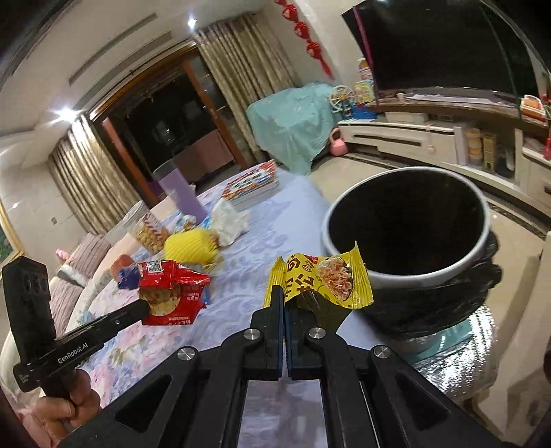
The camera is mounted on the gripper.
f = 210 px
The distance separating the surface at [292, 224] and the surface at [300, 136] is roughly 162.7 centimetres.
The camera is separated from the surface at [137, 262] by 58.0 centimetres.
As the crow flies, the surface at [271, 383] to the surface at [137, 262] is 63.2 centimetres.
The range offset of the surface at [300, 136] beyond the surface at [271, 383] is 154.7 centimetres.
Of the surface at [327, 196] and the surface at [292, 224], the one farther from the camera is the surface at [327, 196].
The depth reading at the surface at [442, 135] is 77.0 centimetres.
